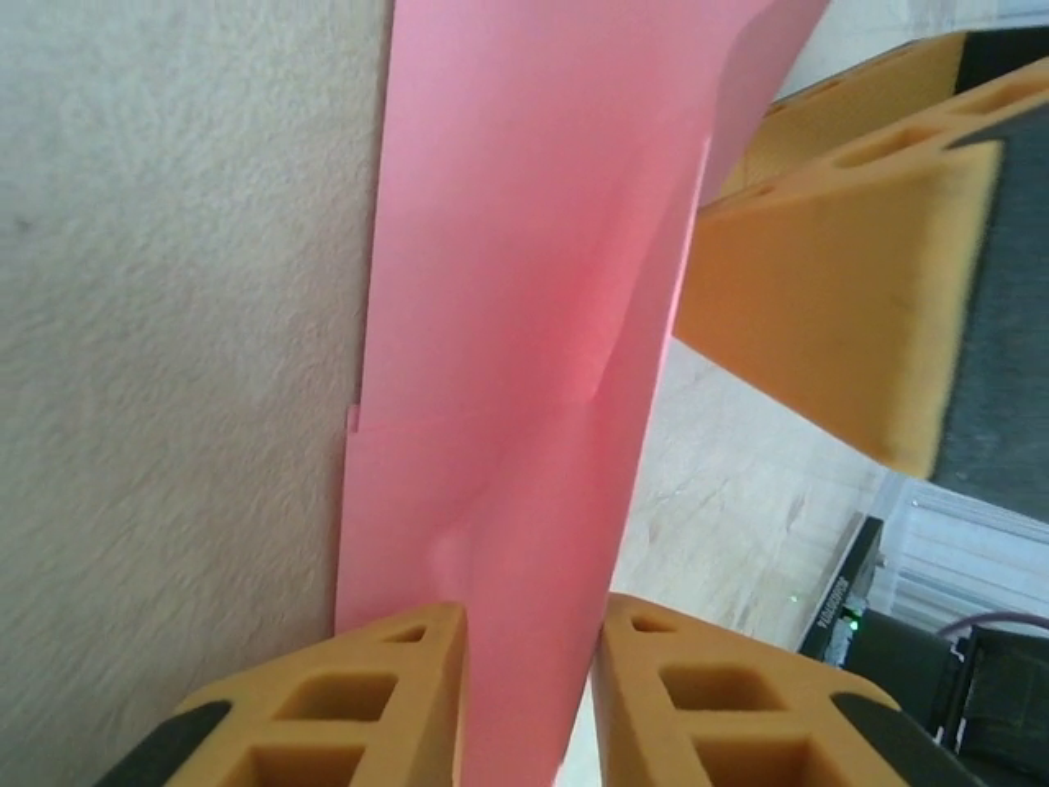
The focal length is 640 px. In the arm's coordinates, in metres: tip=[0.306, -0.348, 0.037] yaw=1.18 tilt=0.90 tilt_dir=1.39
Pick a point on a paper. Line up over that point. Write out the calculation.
Paper: pixel (525, 295)
Going straight down, the gripper lands at: (462, 591)
Offset right in the image ≈ 0.018 m
Offset up in the image ≈ 0.045 m
Image right, in the arm's axes = (cos(yaw), sin(yaw)) = (cos(1.18), sin(1.18)) = (0.381, 0.925)
Image up, in the arm's axes = (-sin(yaw), cos(yaw)) = (-0.925, 0.381)
Move = offset right · image right + offset up · image up = 0.018 · (0.381, 0.925) + 0.045 · (-0.925, 0.381) = (-0.035, 0.034) m
Goal = tip + move = (0.306, -0.348) + (-0.035, 0.034) = (0.271, -0.314) m
Distance to move = √((-0.035)² + 0.034²) = 0.049 m
Lined up before moving (within 0.02 m)? 0.049 ≥ 0.02, so no
